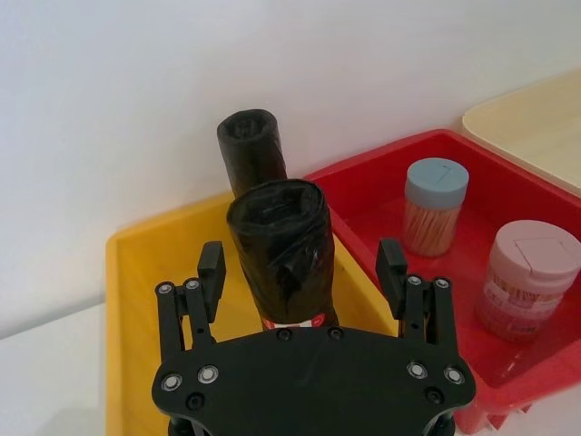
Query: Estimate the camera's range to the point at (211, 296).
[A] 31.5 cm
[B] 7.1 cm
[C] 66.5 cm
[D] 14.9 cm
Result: [D] 14.9 cm
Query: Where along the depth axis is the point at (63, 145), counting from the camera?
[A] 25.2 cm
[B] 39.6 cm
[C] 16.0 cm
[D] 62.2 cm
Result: [A] 25.2 cm
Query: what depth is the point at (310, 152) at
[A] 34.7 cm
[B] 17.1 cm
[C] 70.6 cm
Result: [A] 34.7 cm
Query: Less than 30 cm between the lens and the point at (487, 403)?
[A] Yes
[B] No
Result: [A] Yes
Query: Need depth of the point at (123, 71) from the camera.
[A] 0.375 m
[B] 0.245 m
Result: [B] 0.245 m
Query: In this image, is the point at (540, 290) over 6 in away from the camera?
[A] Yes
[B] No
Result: [A] Yes
